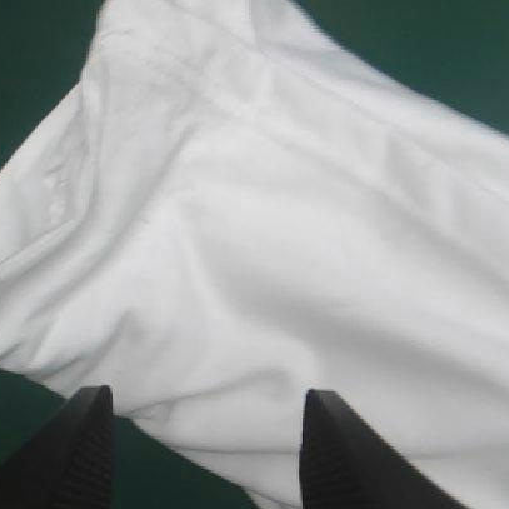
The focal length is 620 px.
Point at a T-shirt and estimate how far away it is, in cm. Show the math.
Location: (303, 236)
Endpoints: (231, 481), (456, 113)
Span in pixels = √((456 − 231)² + (481 − 113)²) = 431 px
Physical span ≈ 16.1 cm
Depth = focal length × physical span / span in pixels = 620 × 16.1 / 431 = 23.2 cm
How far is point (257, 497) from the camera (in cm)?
24.8
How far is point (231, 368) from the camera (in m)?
0.231
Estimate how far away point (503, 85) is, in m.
0.229
